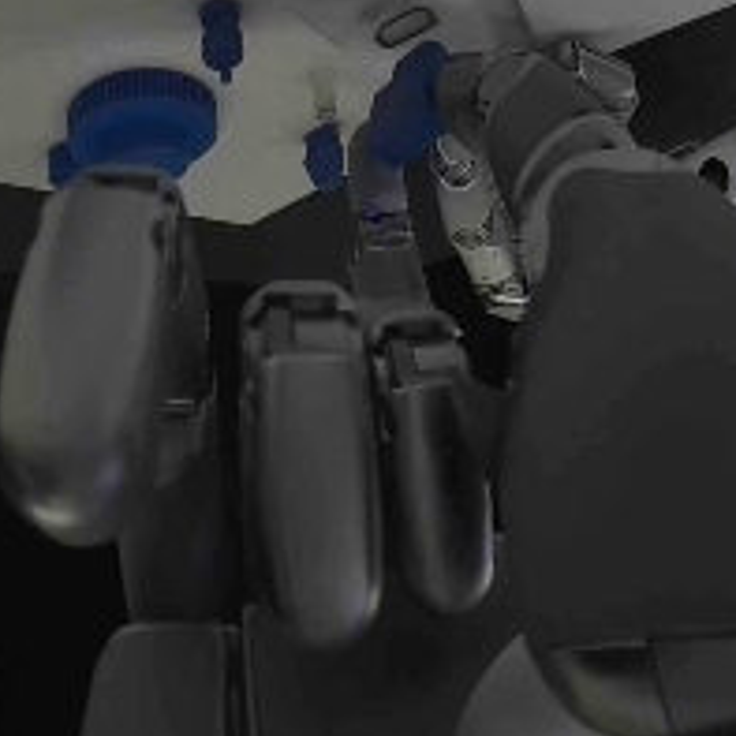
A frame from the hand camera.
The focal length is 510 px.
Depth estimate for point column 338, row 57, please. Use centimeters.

around 19.5 centimeters

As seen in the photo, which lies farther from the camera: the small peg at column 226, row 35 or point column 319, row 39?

point column 319, row 39

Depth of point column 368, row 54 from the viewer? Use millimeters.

around 182 millimeters

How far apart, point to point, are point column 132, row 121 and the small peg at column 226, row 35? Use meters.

around 0.053 meters

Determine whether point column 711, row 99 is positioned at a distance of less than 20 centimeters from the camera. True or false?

false

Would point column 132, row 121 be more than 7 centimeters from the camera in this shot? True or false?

true

